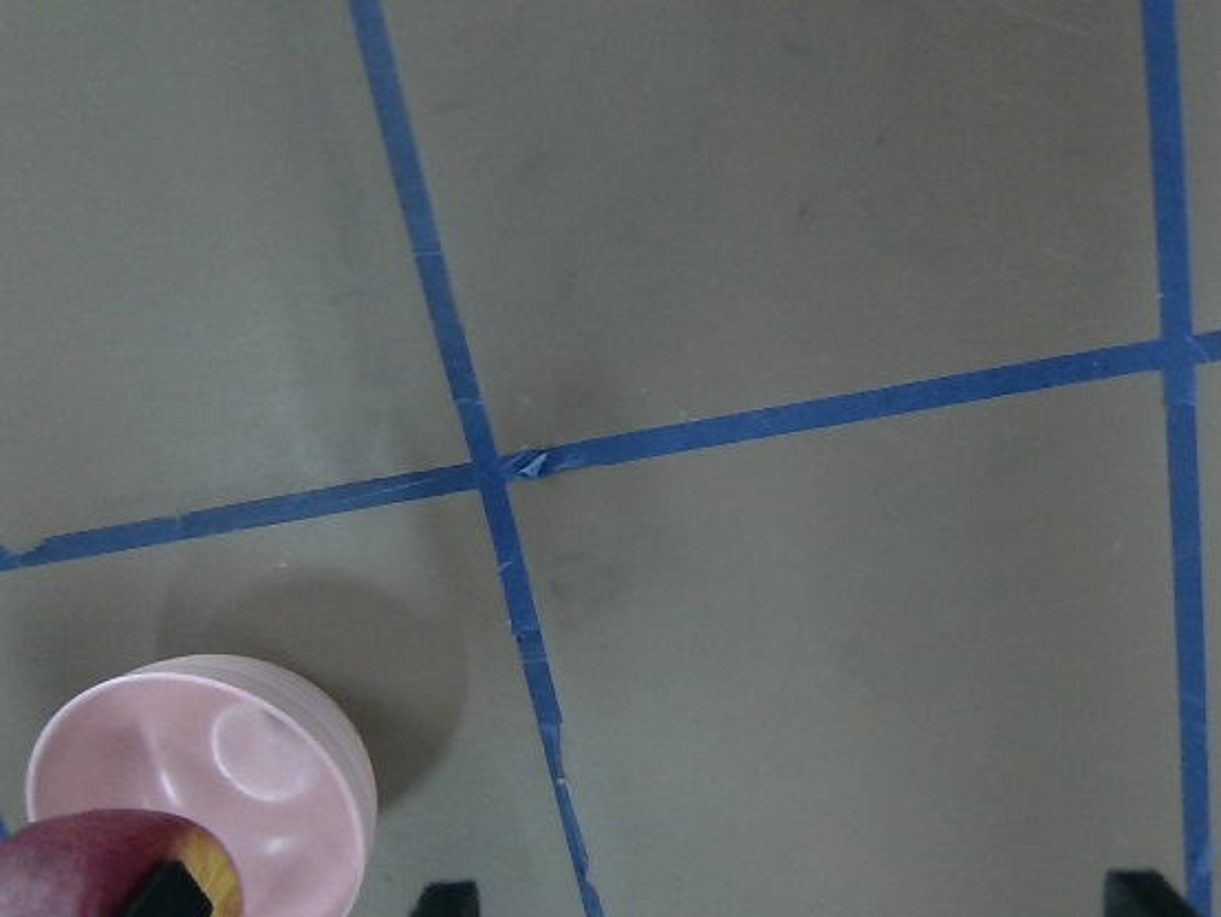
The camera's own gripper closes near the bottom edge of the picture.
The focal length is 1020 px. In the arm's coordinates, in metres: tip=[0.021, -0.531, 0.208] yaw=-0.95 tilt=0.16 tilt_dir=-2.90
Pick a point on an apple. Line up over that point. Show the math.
Apple: pixel (76, 869)
Going straight down, the gripper lands at: (781, 548)
Error right in the picture: about -0.204 m
Error up in the picture: about -0.067 m
Picture right, in the arm's axes = (cos(yaw), sin(yaw)) = (cos(-0.95), sin(-0.95)) = (0.582, -0.813)
Picture up, in the arm's axes = (-sin(yaw), cos(yaw)) = (0.813, 0.582)
Move = error right * picture right + error up * picture up = -0.204 * (0.582, -0.813) + (-0.067) * (0.813, 0.582) = (-0.173, 0.127) m
New position = tip + move = (0.021, -0.531) + (-0.173, 0.127) = (-0.152, -0.404) m
Length of the move = sqrt((-0.173)^2 + 0.127^2) = 0.215 m
Lined up before the move (within 0.02 m)? 0.215 >= 0.02, so no
